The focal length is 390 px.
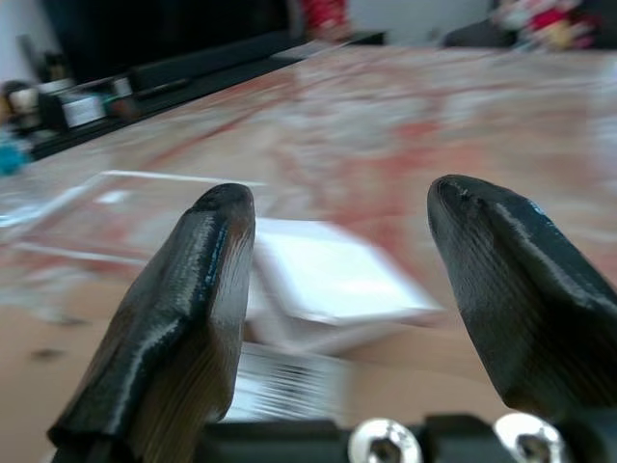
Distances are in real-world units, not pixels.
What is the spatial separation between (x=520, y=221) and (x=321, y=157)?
0.979ft

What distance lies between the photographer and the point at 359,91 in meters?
0.52

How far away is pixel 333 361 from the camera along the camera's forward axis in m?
0.16

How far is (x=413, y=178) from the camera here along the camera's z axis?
1.002 ft

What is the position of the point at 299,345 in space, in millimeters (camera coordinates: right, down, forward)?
(-4, 47, 158)

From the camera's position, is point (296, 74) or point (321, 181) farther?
point (296, 74)

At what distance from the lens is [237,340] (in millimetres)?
74

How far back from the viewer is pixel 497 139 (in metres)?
0.35

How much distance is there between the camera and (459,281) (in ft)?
0.27

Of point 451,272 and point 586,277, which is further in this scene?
point 451,272

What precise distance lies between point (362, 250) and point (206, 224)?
0.488ft

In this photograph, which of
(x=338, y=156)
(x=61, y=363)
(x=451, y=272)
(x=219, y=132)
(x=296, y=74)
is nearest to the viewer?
(x=451, y=272)

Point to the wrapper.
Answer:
(333, 280)

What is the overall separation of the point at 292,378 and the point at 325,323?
2.5 cm

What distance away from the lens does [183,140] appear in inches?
17.31

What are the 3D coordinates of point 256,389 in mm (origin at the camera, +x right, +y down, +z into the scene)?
(-21, 63, 151)

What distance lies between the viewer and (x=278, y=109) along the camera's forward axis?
49.6 cm

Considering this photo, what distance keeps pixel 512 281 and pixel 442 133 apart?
13.37 inches
